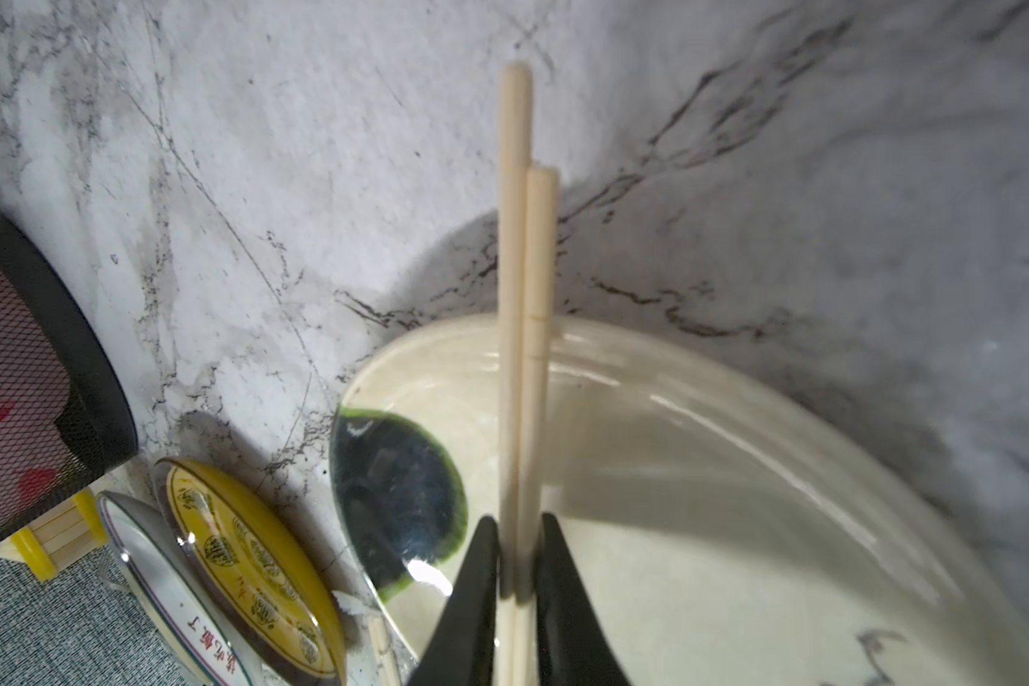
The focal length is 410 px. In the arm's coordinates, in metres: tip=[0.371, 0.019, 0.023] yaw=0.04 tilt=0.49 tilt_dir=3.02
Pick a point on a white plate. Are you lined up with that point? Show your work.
White plate: pixel (766, 562)
Where the gripper would land: (519, 542)
Offset right in the image ~ 0.047 m
Offset up in the image ~ 0.010 m, ignoring height (the point only appears below the landing spot because of the viewpoint)
Image right, in the arm's axes = (cos(yaw), sin(yaw)) = (cos(0.04), sin(0.04)) = (0.999, 0.040)
Image up, in the arm's axes = (-sin(yaw), cos(yaw)) = (-0.040, 0.999)
Move = offset right * image right + offset up * image up = 0.047 * (0.999, 0.040) + 0.010 * (-0.040, 0.999) = (0.047, 0.012) m
Goal = tip + move = (0.371, 0.019) + (0.047, 0.012) = (0.418, 0.031) m
Distance to move = sqrt(0.047**2 + 0.012**2) = 0.049 m
Lined up (within 0.02 m)? 0.049 >= 0.02, so no
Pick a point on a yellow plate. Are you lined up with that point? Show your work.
Yellow plate: pixel (269, 590)
Where the gripper would land: (519, 542)
Offset right in the image ~ -0.185 m
Offset up in the image ~ -0.164 m
Image right, in the arm's axes = (cos(yaw), sin(yaw)) = (cos(0.04), sin(0.04)) = (0.999, 0.040)
Image up, in the arm's axes = (-sin(yaw), cos(yaw)) = (-0.040, 0.999)
Move = offset right * image right + offset up * image up = -0.185 * (0.999, 0.040) + (-0.164) * (-0.040, 0.999) = (-0.178, -0.171) m
Goal = tip + move = (0.371, 0.019) + (-0.178, -0.171) = (0.193, -0.152) m
Distance to move = sqrt((-0.178)**2 + (-0.171)**2) = 0.247 m
Lined up (within 0.02 m)? 0.247 >= 0.02, so no
